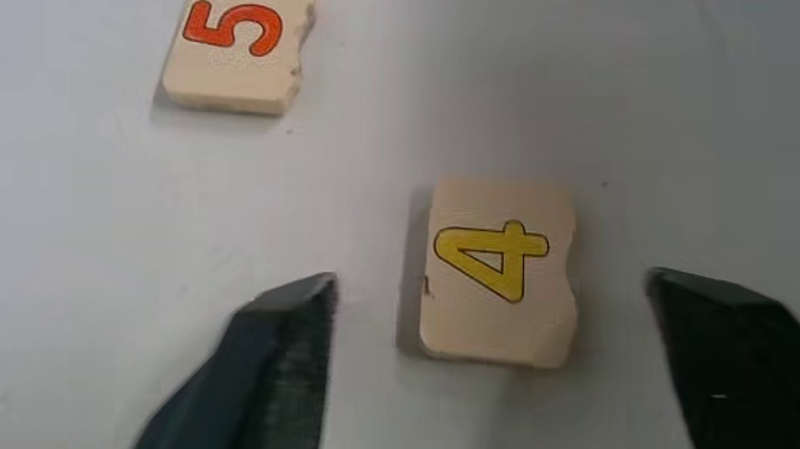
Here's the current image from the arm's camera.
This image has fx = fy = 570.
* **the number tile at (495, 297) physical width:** 2.6 cm
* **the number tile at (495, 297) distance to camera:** 10.4 cm
